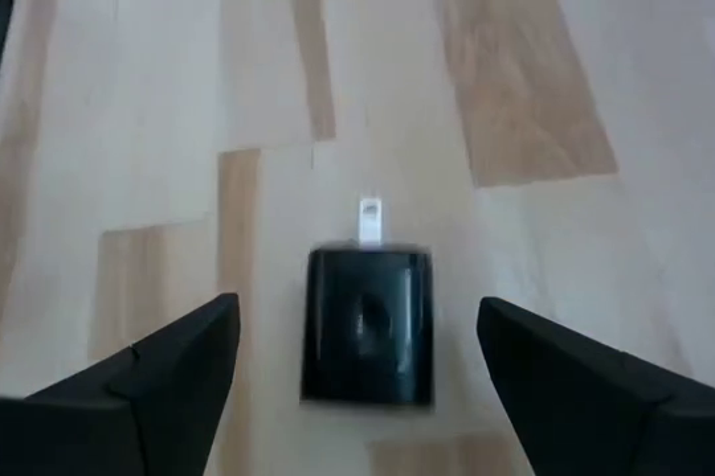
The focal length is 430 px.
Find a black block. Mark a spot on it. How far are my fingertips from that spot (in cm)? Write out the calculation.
Where the fingertips would meet: pixel (362, 313), depth ~ 10.9 cm
Black block: pixel (368, 324), depth ~ 10.1 cm
Ahead = object depth - fingertip depth = 10.1 - 10.9 = -0.8 cm
Right of the fingertips ~ 0.1 cm
Down from the fingertips ~ 0.1 cm
Distance = sqrt(ahead**2 + right**2 + down**2) = sqrt((-0.8)**2 + 0.1**2 + 0.1**2) = 0.8 cm
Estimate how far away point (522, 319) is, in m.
0.090
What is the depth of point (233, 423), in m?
0.128
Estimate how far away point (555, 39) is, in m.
0.158
